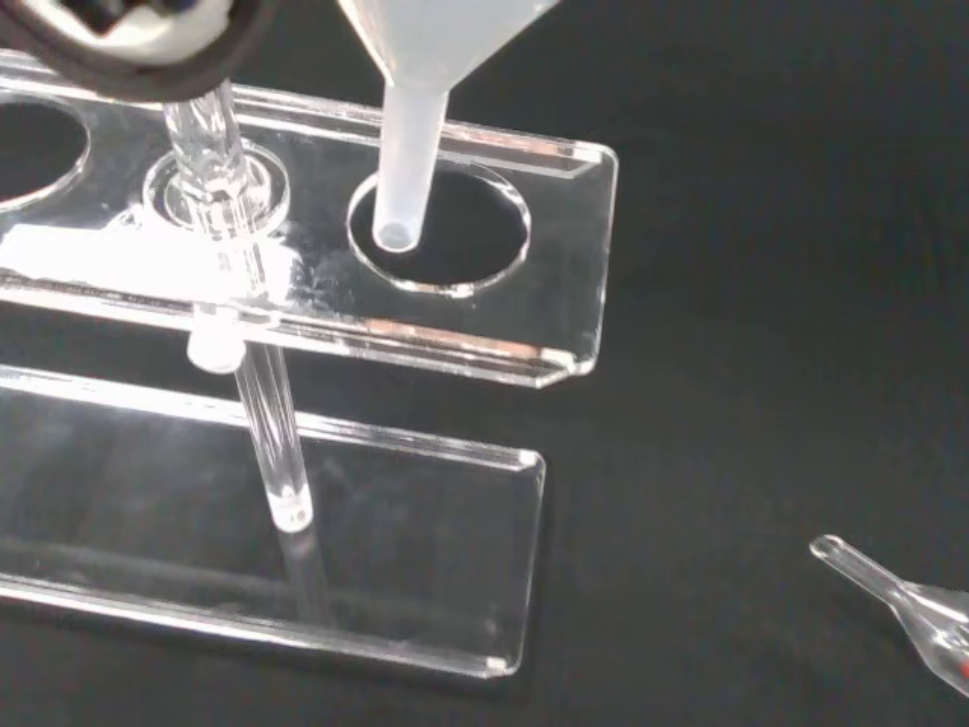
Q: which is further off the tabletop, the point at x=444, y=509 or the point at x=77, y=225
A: point at x=77, y=225
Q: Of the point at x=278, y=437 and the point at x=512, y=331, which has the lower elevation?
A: point at x=278, y=437
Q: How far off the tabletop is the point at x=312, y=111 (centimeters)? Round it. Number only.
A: 19
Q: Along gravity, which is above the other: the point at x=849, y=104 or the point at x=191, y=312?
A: point at x=191, y=312
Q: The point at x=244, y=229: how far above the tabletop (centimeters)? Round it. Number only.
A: 18
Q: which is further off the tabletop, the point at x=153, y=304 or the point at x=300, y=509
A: point at x=153, y=304
